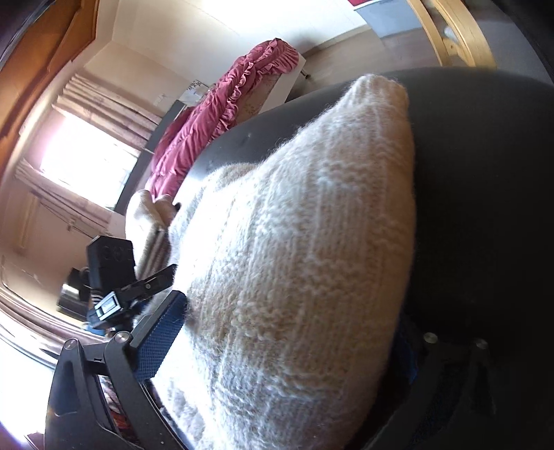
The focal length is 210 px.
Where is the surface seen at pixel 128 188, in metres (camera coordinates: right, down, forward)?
(-1.810, -0.537, 2.181)

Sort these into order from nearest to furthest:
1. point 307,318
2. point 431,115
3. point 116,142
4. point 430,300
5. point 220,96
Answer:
point 307,318
point 430,300
point 431,115
point 220,96
point 116,142

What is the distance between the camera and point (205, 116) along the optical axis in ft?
3.02

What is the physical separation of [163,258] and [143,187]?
2.48 meters

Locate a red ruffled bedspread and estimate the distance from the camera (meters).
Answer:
(222, 107), 0.929 meters

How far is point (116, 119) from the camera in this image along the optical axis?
6.579 feet

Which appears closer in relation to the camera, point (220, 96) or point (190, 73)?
point (220, 96)

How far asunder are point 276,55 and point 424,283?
1.59 meters

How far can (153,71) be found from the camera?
85.87 inches

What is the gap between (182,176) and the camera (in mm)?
870

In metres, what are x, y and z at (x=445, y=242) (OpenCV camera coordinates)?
(0.087, 0.005, 0.082)

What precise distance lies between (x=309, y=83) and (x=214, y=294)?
1.78 metres

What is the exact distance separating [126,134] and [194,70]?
1343mm

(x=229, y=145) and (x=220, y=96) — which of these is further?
(x=220, y=96)

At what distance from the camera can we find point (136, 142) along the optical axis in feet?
7.41

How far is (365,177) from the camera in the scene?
6.4cm

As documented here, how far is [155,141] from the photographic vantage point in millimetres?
2332

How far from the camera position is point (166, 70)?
2.29 m
